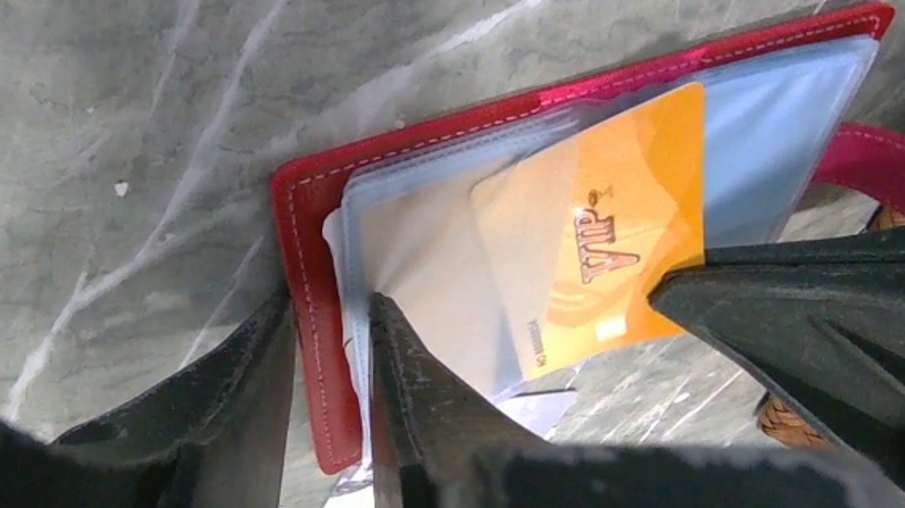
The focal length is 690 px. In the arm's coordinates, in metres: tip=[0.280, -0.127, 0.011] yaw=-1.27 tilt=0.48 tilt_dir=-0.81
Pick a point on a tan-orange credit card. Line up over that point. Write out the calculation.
Tan-orange credit card: pixel (586, 215)
Where the gripper would land: (330, 306)
Offset right in the image ≈ 0.060 m
Offset up in the image ≈ 0.012 m
Image right, in the arm's axes = (cos(yaw), sin(yaw)) = (cos(-1.27), sin(-1.27)) = (0.296, -0.955)
Image up, in the arm's axes = (-sin(yaw), cos(yaw)) = (0.955, 0.296)
Move = offset right * image right + offset up * image up = 0.060 * (0.296, -0.955) + 0.012 * (0.955, 0.296) = (0.029, -0.054) m
New position = tip + move = (0.280, -0.127) + (0.029, -0.054) = (0.309, -0.181) m
Length of the move = sqrt(0.029^2 + (-0.054)^2) = 0.061 m
Already lined up (within 0.02 m)? 0.061 >= 0.02, so no
